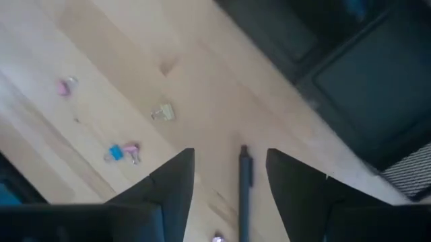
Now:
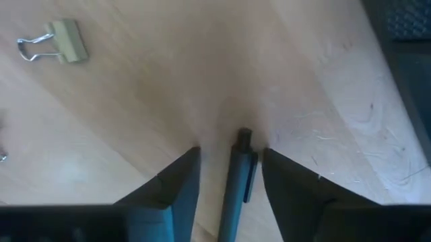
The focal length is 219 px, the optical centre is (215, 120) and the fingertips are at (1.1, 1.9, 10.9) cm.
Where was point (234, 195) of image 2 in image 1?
[243, 182]
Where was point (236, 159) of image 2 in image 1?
[241, 161]
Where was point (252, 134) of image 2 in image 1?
[248, 147]
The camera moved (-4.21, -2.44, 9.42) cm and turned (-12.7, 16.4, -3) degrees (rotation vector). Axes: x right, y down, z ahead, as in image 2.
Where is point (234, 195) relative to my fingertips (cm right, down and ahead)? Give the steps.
In image 1: (243, 182)
Lens distortion: small
Without the rotation = (243, 182) rotated by (12.7, -16.4, 3) degrees = (178, 132)
Disparity in y = 132 − 195 = -63 px
Pixels from centre = 132 − 120 = 12 px
Depth = (focal length × move down − pixels from centre × move ahead) / disparity = (219 × (-2.44) − 12 × 9.42) / (-63) = (-534.36 − 113.04) / (-63) = -647.4 / (-63) = 10.3 cm
Right of the camera = (x − centre x) × depth / focal length = (234 − 215) × 10.3 / 219 = 0.9 cm
Down from the camera = (y − centre y) × depth / focal length = (195 − 120) × 10.3 / 219 = 3.5 cm
Offset = (right, down, depth) − fingertips = (0.9, 3.5, 10.3) − (1.1, 1.9, 10.9) = (-0.2, 1.6, -0.6) cm
Would closing now pinch that exact spot? maybe
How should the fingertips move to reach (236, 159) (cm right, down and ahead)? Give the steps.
In image 1: (241, 161)
Lens distortion: small
Without the rotation = (241, 161) rotated by (12.7, -16.4, 3) degrees = (177, 111)
Disparity in x = 177 − 236 = -59 px
Pixels from centre = 177 − 215 = -38 px
Depth = (focal length × move right − pixels from centre × move ahead) / disparity = (219 × (-4.21) − (-38) × 9.42) / (-59) = (-921.99 − (-357.96)) / (-59) = -564.03 / (-59) = 9.6 cm
Right of the camera = (x − centre x) × depth / focal length = (236 − 215) × 9.6 / 219 = 0.9 cm
Down from the camera = (y − centre y) × depth / focal length = (159 − 120) × 9.6 / 219 = 1.7 cm
Offset = (right, down, depth) − fingertips = (0.9, 1.7, 9.6) − (1.1, 1.9, 10.9) = (-0.2, -0.2, -1.3) cm
Would closing now pinch that exact spot? yes
